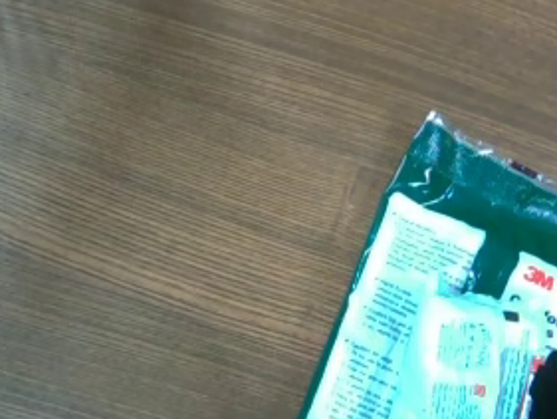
### Of the spot at (470,26) and the spot at (427,326), which one is farther from the camera?
The spot at (470,26).

### The flat green packet @ (474,342) is less than 60 centimetres from camera, true?
Yep.

### How far back from the lens is the spot at (375,374)?
Roughly 31.7 centimetres.

### How far from the flat green packet @ (474,342) is the spot at (349,296)?
Roughly 5.9 centimetres.

### Give me the range from the camera to the spot at (169,406).
Roughly 31.4 centimetres.

### How far does the camera sit from the spot at (349,296)?
Roughly 32.6 centimetres.

### Estimate how far from the lens the spot at (133,106) is.
Roughly 31.8 centimetres.

